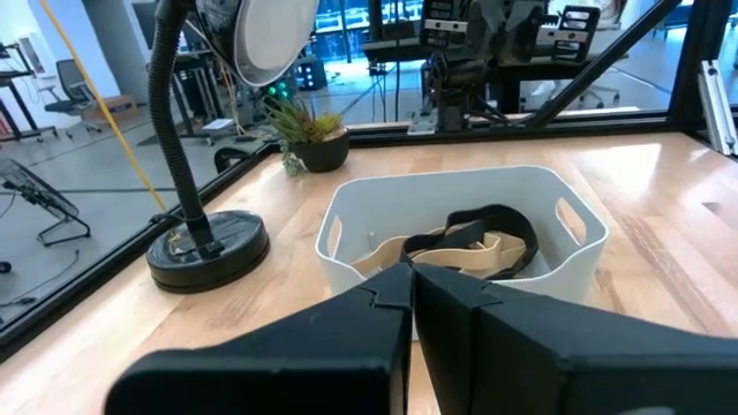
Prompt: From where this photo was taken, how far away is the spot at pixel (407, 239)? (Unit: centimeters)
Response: Around 34 cm

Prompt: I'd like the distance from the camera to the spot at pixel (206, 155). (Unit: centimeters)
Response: Around 374 cm

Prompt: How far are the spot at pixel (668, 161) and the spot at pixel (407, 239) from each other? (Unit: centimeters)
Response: Around 41 cm

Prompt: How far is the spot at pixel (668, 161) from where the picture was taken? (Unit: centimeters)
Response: Around 50 cm

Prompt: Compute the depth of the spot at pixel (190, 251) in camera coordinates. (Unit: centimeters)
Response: Around 39 cm

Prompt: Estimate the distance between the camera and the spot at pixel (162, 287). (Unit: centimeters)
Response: Around 38 cm

